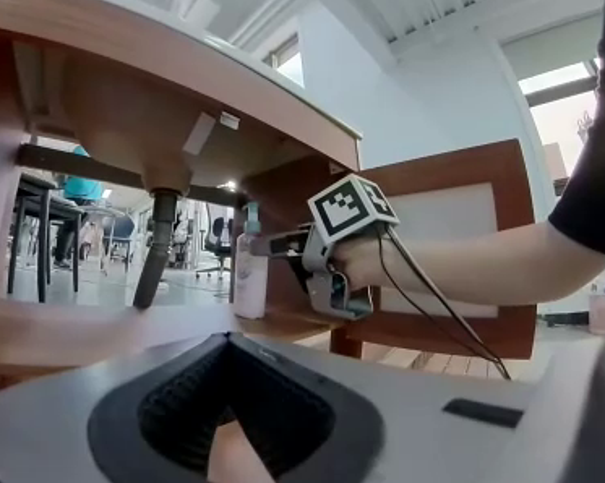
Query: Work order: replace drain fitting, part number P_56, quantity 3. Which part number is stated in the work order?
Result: P_56
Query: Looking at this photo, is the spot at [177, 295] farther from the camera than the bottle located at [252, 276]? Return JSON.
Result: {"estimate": true}
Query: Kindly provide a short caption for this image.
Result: Gripper at work beneath a sink
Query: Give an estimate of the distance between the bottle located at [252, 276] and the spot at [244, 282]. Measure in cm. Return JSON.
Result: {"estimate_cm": 1.7}
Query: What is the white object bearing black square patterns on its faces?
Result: It is a cube with printed fiducial markers.
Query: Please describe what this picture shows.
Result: A person's arm operates a hand-held gripper beside a pump bottle in an open wooden cabinet beneath a sink, with a room containing chairs visible beyond.
